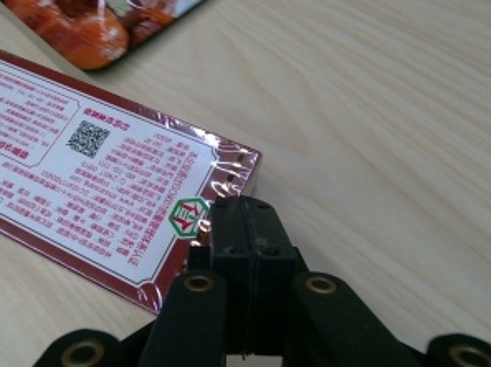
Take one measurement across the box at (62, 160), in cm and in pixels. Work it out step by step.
Physical size ≈ 7.1 cm
Edges: (20, 242), (100, 90)
Size in pixels = sqrt((100 - 20)^2 + (242 - 90)^2) = 172 px
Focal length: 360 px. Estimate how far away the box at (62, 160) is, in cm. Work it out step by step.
Distance = focal length * physical size / size in pixels = 360 * 7.1 / 172 = 14.9 cm
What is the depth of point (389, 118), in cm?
14.5
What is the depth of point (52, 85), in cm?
15.7
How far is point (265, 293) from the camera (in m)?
0.07
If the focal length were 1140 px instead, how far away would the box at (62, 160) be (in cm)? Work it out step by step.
Distance = focal length * physical size / size in pixels = 1140 * 7.1 / 172 = 47.1 cm
